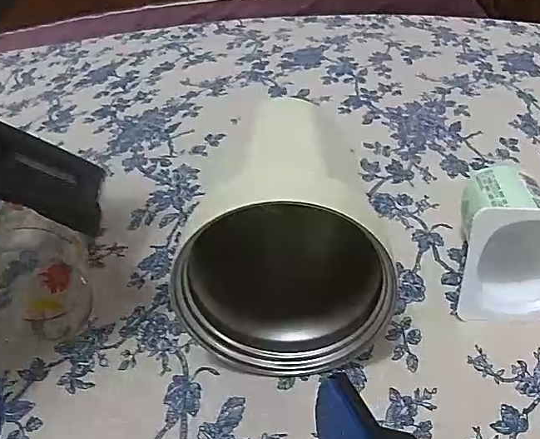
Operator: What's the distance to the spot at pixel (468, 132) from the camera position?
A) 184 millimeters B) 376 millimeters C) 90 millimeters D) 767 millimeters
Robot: B
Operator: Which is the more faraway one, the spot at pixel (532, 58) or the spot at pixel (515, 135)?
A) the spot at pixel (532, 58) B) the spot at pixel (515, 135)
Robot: A
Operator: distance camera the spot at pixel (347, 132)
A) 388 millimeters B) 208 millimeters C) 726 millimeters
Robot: A
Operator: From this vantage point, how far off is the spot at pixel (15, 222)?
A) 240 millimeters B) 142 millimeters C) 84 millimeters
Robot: A
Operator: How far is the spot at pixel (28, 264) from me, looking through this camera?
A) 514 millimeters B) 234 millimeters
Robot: B
